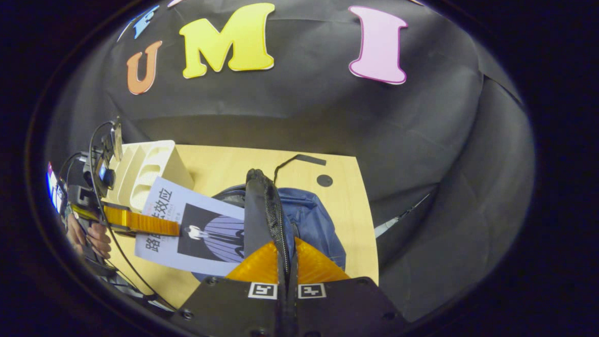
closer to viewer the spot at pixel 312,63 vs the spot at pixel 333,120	the spot at pixel 312,63
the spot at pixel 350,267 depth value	33.7 cm
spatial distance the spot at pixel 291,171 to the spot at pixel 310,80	34.6 cm
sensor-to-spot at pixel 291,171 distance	58.7 cm
